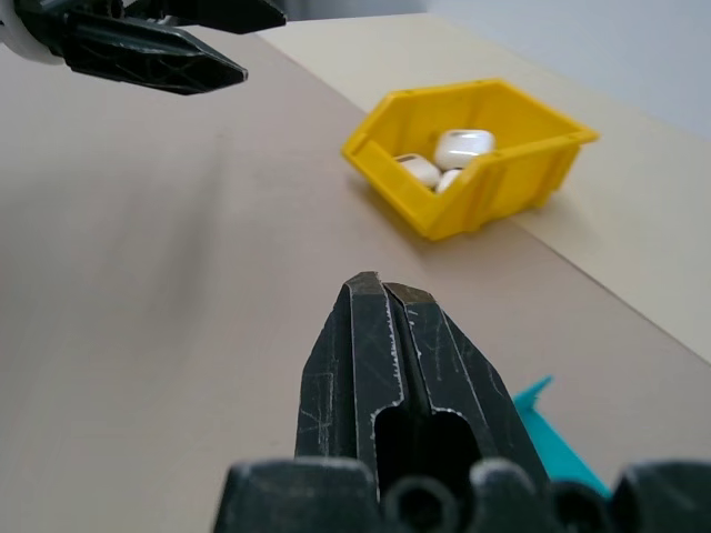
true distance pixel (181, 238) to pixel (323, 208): 0.107 m
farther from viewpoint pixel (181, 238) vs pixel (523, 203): pixel (523, 203)
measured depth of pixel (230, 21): 0.265 m
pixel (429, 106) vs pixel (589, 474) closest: pixel (589, 474)
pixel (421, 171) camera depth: 0.347 m
